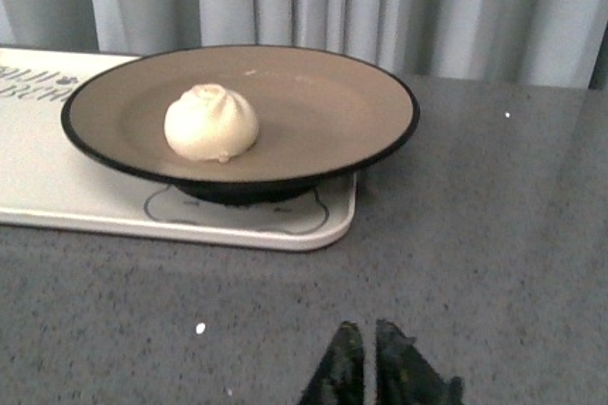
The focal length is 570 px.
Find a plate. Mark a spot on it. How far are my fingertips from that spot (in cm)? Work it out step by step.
Where the fingertips would meet: pixel (354, 337), depth ≈ 10.0 cm
Plate: pixel (332, 112), depth ≈ 42.3 cm
Forward = object depth - fingertip depth = 42.3 - 10.0 = 32.3 cm
Right of the fingertips ≈ 0.9 cm
Down from the fingertips ≈ -9.6 cm
Straight-line distance = sqrt(forward^2 + right^2 + down^2) = sqrt(32.3^2 + 0.9^2 + (-9.6)^2) = 33.7 cm
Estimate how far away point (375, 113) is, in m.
0.393
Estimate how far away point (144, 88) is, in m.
0.410
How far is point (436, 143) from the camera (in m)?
0.451
